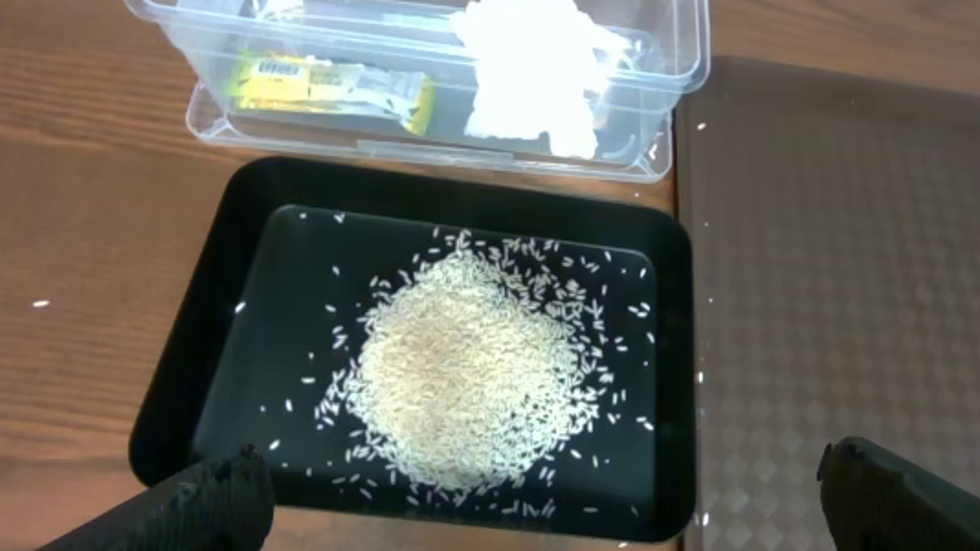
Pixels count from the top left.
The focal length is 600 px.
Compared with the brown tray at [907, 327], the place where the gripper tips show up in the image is lower.
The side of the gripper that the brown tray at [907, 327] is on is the right.
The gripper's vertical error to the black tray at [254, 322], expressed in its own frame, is 10.9 centimeters down.
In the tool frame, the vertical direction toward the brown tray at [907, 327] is down.
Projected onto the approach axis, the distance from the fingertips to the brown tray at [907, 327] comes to 26.1 centimeters.
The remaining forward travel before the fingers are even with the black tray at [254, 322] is 22.0 centimeters.
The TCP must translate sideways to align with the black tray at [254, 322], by 16.6 centimeters to the left.
